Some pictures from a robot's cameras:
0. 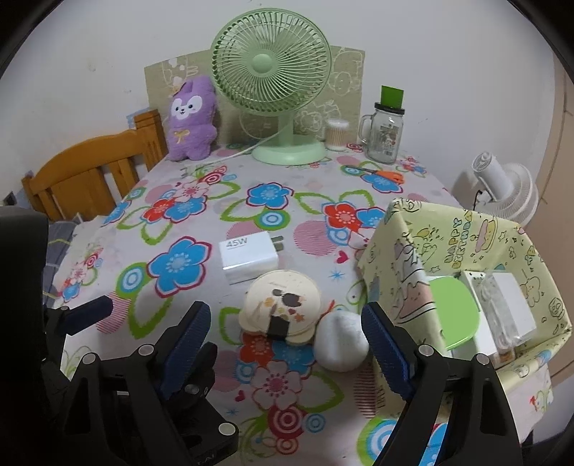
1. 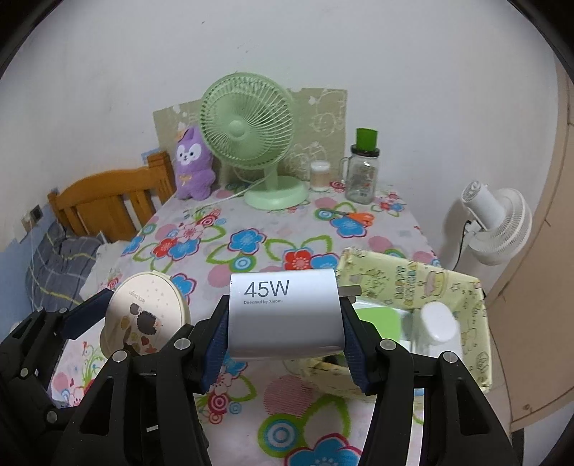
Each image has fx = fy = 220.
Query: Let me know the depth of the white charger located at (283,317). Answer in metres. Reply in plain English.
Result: Roughly 0.101 m.
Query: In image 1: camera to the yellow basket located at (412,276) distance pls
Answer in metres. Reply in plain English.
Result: I'd estimate 0.242 m.
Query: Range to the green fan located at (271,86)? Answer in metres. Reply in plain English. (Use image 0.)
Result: Approximately 0.296 m.
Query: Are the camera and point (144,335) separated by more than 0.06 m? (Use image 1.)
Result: yep
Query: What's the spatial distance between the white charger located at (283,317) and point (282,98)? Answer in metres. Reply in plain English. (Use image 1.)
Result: roughly 0.380 m
